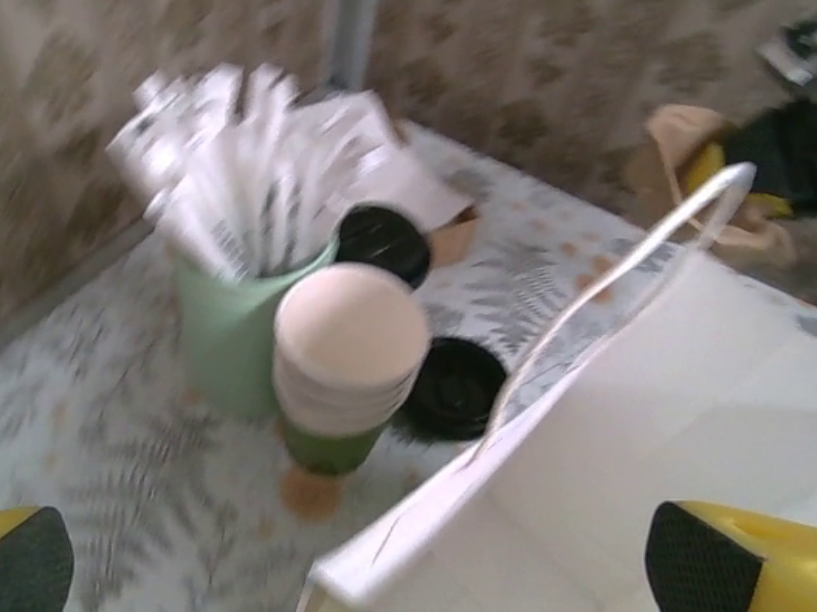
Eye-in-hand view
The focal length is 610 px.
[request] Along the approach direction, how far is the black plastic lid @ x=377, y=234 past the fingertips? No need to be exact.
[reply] About 36 cm
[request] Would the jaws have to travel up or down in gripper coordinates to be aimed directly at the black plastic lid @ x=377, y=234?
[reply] Down
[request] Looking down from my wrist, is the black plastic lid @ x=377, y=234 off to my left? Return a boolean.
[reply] False
